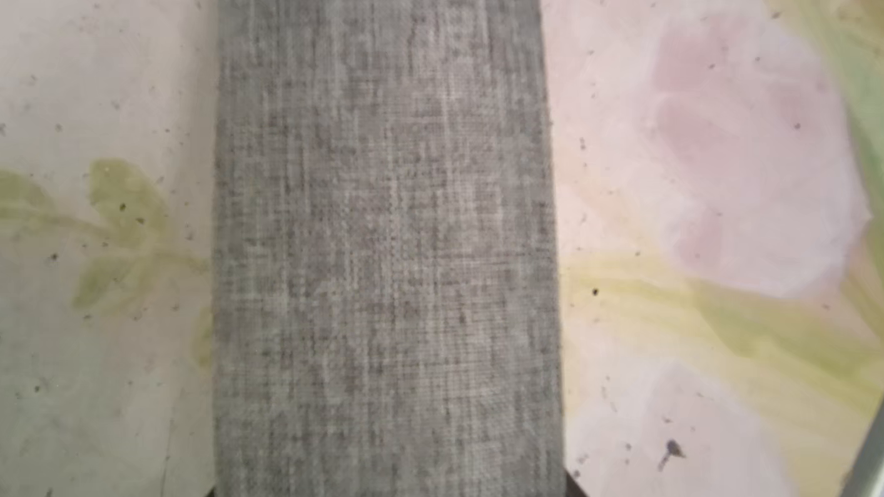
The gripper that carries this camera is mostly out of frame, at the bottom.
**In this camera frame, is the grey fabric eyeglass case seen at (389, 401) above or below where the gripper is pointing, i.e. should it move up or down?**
Up.

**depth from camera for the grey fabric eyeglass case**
6.5 centimeters.

